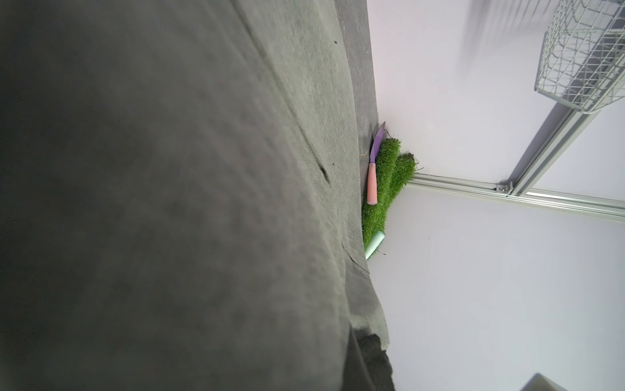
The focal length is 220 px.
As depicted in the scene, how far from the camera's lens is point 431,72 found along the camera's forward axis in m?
0.462

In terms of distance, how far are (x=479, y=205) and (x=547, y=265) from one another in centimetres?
20.5

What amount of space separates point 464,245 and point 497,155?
254 mm

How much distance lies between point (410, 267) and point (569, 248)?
0.398m

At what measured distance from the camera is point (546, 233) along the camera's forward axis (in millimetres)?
605

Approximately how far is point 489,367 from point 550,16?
683 mm

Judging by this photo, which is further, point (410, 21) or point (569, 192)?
point (569, 192)

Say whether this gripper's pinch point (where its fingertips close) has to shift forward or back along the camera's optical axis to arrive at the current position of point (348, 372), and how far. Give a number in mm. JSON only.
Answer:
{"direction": "back", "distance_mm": 36}

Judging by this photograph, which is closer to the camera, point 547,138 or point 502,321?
point 547,138

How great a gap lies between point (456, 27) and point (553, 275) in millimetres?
625

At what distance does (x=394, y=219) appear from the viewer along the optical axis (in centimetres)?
75.2

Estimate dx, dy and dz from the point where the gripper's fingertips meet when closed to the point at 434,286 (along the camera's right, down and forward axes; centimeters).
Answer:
(34.6, 20.5, 54.1)

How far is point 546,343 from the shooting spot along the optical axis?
517mm

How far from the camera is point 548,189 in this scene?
60.7cm

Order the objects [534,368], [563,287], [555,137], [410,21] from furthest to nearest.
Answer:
[563,287] → [534,368] → [555,137] → [410,21]

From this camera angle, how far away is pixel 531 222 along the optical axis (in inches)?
24.67

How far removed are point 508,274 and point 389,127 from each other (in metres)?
0.495

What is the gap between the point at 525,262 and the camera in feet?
1.947

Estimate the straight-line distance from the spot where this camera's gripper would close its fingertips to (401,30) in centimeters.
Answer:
48.9

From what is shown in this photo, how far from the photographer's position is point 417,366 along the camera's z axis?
575mm

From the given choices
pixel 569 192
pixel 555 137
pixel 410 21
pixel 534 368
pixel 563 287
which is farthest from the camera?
pixel 569 192

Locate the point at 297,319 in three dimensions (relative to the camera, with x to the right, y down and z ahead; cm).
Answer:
(-0.5, 3.5, 6.5)

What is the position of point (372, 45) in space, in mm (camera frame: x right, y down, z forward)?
(117, -282, 448)

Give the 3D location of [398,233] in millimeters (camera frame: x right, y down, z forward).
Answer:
(278, 125, 729)

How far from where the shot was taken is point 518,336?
1.764 ft

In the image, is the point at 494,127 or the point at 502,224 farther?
the point at 502,224

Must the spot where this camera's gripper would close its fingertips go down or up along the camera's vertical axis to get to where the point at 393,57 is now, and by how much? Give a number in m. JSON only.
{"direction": "up", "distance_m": 0.316}
